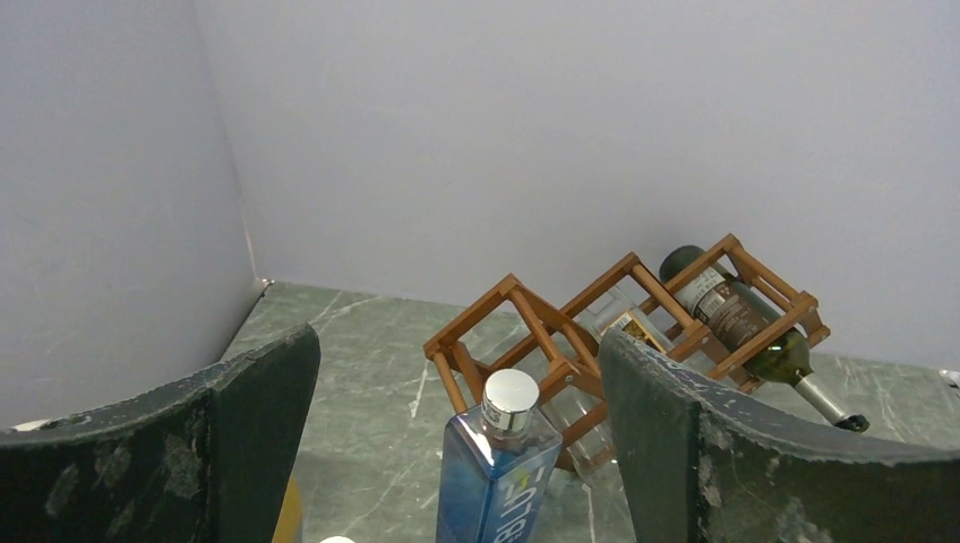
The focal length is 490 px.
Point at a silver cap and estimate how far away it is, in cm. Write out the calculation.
Location: (511, 390)
Endpoints: (497, 428), (519, 371)
Size in pixels = sqrt((519 - 497)**2 + (428 - 371)**2) = 61 px
Real size ~ 3.7 cm
Depth = focal length * real size / size in pixels = 490 * 3.7 / 61 = 29.7 cm
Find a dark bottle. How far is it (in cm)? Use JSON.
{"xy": [718, 299], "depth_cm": 60.9}
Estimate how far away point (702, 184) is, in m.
0.66
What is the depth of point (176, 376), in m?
0.63
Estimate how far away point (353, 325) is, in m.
0.75
